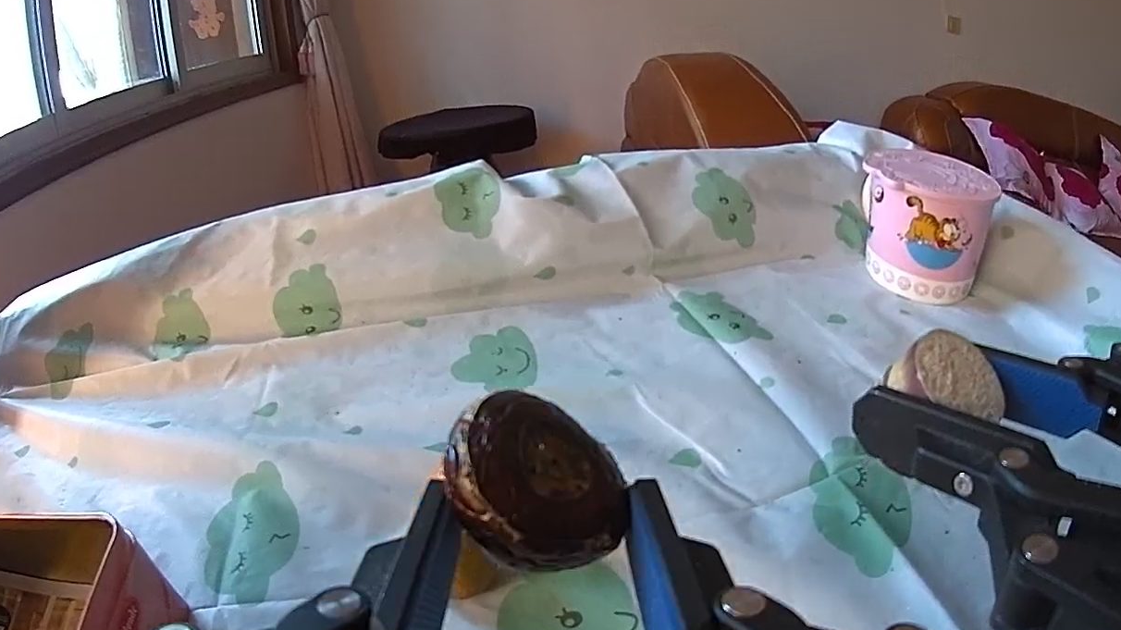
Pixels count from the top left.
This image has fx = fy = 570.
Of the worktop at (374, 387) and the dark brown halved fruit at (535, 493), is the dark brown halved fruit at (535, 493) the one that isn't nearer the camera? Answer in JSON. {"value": "no"}
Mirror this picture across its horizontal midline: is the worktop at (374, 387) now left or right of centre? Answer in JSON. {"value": "left"}
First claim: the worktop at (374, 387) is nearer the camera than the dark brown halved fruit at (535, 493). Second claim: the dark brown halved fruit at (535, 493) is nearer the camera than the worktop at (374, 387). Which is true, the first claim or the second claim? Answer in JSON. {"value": "the second claim"}
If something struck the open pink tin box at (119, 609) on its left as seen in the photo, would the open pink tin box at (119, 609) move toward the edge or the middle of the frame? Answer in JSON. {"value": "the middle"}
